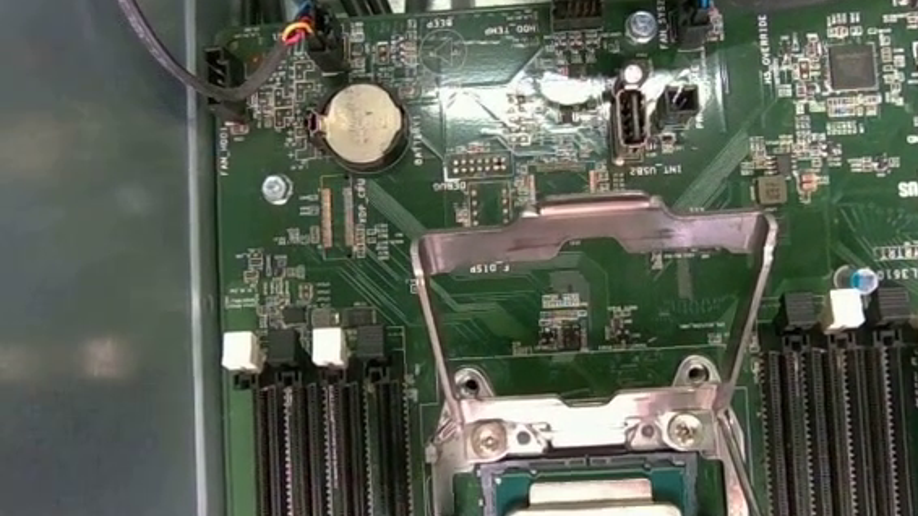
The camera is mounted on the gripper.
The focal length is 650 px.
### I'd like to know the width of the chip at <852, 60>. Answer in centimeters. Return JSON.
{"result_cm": 1.1}

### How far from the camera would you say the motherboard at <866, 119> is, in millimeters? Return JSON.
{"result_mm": 158}

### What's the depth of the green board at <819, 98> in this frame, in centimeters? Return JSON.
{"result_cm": 15.9}

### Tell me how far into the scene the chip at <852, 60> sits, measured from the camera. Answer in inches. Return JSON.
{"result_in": 6.3}

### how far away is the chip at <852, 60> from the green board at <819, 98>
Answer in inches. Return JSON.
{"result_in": 0.5}

